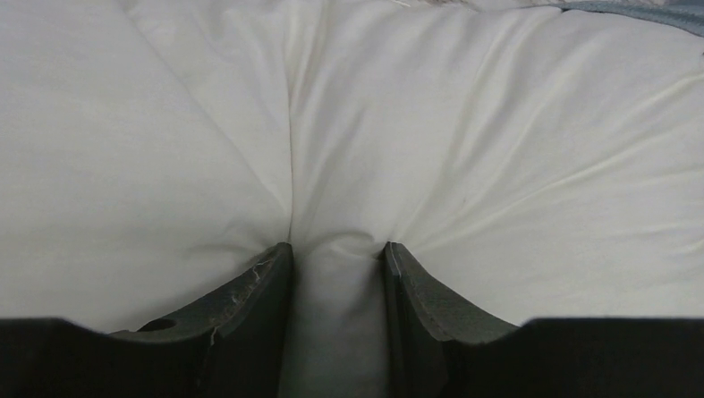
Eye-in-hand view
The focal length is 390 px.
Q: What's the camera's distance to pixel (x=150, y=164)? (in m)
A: Somewhere near 0.15 meters.
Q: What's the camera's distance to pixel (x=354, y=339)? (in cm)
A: I'd estimate 12 centimeters.
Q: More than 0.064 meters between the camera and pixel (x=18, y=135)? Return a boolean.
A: true
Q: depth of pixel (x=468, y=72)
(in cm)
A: It's 18 centimeters away.
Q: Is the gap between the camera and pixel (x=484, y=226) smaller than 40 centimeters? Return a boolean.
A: true
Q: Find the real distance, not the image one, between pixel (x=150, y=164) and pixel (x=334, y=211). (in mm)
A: It comes to 71 millimeters.
